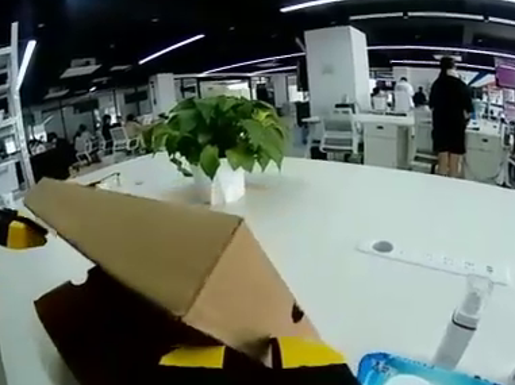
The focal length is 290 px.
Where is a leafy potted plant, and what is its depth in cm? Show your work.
Location: (216, 137)
Opposite edges: (186, 98), (247, 171)
Apparent size = sqrt((247 - 186)^2 + (171 - 98)^2) = 95 px
Real size: about 23.8 cm
Depth = focal length * real size / apparent size = 290 * 23.8 / 95 = 72.7 cm
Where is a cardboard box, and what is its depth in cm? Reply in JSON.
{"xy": [184, 274], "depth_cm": 8.4}
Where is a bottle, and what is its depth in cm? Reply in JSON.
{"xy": [462, 324], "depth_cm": 18.7}
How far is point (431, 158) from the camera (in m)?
2.503
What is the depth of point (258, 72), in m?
5.534
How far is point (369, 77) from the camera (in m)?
5.070
